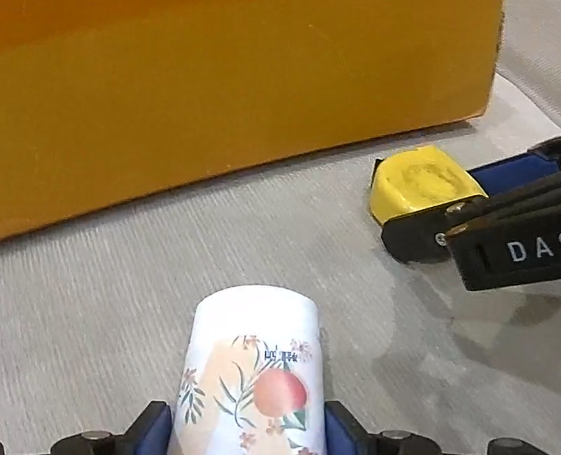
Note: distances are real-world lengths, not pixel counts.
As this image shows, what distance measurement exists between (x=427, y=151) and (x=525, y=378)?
0.107 m

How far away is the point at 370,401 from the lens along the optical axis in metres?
0.165

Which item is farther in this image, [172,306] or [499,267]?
[172,306]

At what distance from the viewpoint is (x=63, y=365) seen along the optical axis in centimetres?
16.5

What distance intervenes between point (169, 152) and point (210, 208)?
3.1cm

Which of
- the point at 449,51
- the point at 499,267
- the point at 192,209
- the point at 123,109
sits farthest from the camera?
the point at 449,51

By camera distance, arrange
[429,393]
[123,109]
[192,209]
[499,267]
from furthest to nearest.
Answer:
[192,209], [123,109], [429,393], [499,267]

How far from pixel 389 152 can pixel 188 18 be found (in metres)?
0.131

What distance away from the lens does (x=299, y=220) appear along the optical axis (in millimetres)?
225

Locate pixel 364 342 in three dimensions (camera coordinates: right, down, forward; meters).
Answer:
(0.031, 0.041, 0.182)

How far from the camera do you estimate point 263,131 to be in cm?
23.2

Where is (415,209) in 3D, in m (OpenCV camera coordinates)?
(0.054, -0.008, 0.203)

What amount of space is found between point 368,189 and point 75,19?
0.491 ft

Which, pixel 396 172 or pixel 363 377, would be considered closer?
pixel 363 377

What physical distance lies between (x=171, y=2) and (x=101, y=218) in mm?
99

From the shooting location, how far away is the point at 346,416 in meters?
0.125

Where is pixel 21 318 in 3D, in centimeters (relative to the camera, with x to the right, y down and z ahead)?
(-10.0, 3.3, 17.9)

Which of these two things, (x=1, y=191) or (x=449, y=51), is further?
(x=449, y=51)

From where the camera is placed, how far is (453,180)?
215mm

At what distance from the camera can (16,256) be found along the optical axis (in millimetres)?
202

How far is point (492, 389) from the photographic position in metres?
0.172

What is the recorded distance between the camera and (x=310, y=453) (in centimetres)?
11.9

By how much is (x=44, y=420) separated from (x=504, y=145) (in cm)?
28.4
